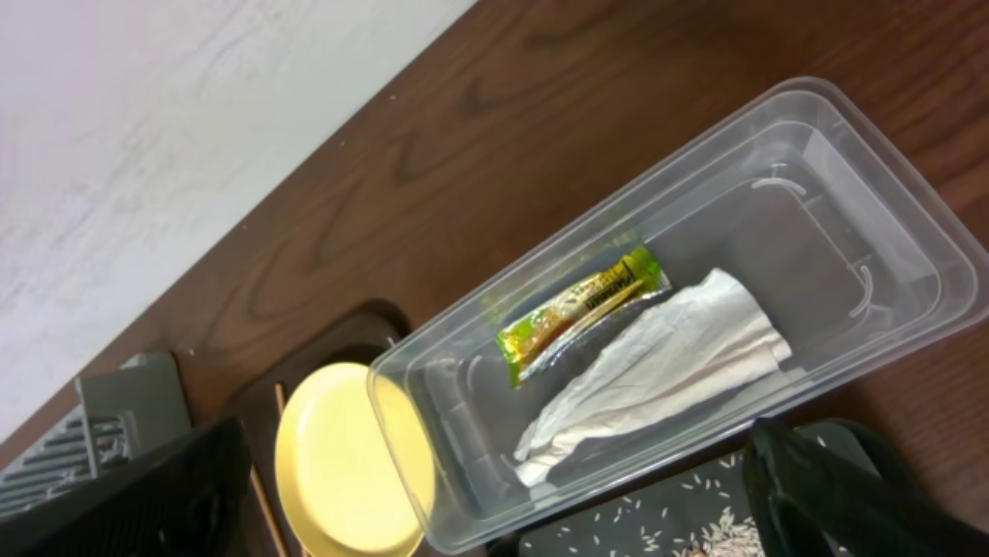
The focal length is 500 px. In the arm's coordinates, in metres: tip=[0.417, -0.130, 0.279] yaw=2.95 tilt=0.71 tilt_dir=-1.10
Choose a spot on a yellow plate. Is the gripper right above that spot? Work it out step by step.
Yellow plate: at (342, 492)
Where the gripper would land: (678, 370)
Gap right in the picture ≈ -0.307 m
Gap up in the picture ≈ -0.127 m
Picture right, in the arm's axes = (cos(yaw), sin(yaw)) = (cos(2.95), sin(2.95)) = (-0.982, 0.190)
Picture up, in the arm's axes = (-sin(yaw), cos(yaw)) = (-0.190, -0.982)
Move = gap right * picture right + gap up * picture up = -0.307 * (-0.982, 0.190) + (-0.127) * (-0.190, -0.982) = (0.326, 0.066) m
Target = tip + move = (0.417, -0.130) + (0.326, 0.066) = (0.743, -0.064) m
Distance to move = sqrt(0.326^2 + 0.066^2) = 0.333 m
Lined up (within 0.02 m)? 0.333 >= 0.02, so no
